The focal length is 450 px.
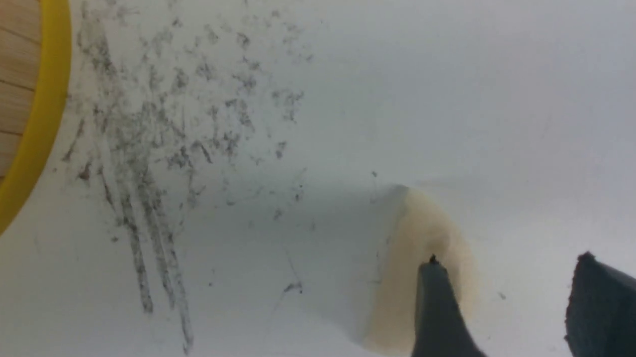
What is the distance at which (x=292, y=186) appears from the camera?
173mm

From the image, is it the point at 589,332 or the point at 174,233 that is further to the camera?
the point at 174,233

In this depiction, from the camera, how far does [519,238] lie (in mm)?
154

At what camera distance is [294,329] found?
16.8cm

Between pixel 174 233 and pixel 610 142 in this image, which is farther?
pixel 174 233

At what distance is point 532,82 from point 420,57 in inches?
1.56

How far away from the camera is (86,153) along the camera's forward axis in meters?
0.193

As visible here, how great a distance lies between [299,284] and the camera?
0.169 meters

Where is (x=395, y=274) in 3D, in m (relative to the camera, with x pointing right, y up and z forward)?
(0.028, -0.034, 0.162)

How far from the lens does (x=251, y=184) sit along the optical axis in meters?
0.177

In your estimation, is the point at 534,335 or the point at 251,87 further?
the point at 251,87

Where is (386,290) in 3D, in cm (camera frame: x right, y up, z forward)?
(2.5, -4.0, 16.2)

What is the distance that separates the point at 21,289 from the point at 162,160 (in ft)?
0.271

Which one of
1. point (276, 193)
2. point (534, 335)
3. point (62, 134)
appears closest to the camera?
point (534, 335)

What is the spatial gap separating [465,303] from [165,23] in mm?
160

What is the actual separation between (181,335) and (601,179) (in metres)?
0.161

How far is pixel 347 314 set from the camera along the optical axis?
16.4cm

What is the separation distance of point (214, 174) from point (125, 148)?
4.1 cm

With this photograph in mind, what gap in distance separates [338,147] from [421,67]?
0.138 feet

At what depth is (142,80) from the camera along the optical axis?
19.1 centimetres

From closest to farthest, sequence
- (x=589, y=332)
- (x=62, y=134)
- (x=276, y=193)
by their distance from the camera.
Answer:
(x=589, y=332) < (x=276, y=193) < (x=62, y=134)

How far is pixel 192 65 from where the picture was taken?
0.612 feet

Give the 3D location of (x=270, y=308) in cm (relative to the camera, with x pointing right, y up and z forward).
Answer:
(-1.8, -4.9, 17.1)
